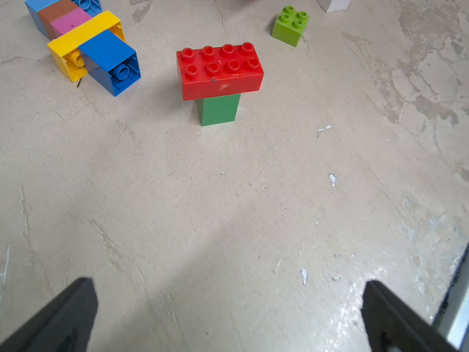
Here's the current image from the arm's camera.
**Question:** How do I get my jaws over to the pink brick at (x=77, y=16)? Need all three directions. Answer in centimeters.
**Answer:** Left by 13.7 centimeters; up by 6.4 centimeters; forward by 20.5 centimeters

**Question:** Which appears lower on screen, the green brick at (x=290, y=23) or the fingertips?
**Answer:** The fingertips

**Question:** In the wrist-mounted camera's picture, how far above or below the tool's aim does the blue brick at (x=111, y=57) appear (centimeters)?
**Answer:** Up by 3.7 centimeters

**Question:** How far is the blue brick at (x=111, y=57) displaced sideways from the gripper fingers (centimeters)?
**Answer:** Left by 10.0 centimeters

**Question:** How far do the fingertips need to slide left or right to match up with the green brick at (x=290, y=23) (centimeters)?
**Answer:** Right by 6.3 centimeters

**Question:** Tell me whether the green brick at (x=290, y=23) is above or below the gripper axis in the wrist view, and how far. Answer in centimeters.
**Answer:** Up by 5.3 centimeters

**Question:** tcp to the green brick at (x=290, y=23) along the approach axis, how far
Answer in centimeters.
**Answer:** ~25.8 centimeters

